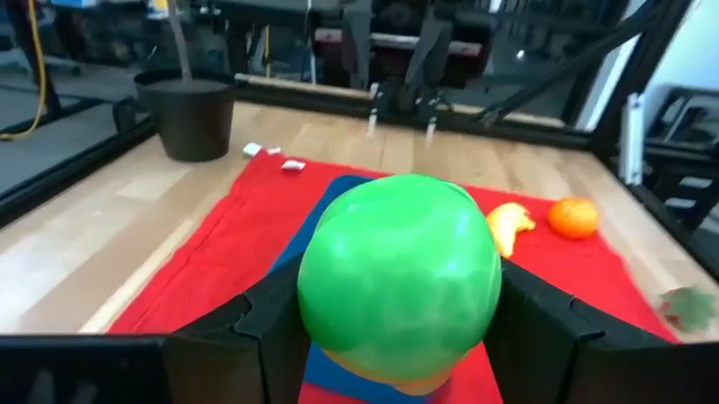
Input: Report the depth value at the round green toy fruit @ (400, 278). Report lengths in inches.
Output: about 2.7 in
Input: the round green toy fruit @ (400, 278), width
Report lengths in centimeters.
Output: about 4.2 cm
